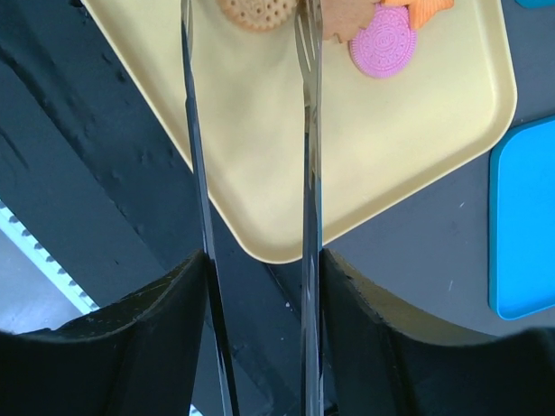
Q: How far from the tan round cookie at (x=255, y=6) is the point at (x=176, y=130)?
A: 8.3 cm
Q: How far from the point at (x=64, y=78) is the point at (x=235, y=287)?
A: 17.4 cm
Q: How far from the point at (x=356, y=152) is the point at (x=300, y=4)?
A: 10.0 cm
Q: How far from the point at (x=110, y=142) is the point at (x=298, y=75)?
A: 12.3 cm
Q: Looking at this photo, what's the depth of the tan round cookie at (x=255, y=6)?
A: 18.8 cm
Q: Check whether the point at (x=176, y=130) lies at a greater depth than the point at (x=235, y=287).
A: no
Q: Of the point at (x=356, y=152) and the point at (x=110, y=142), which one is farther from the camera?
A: the point at (x=356, y=152)
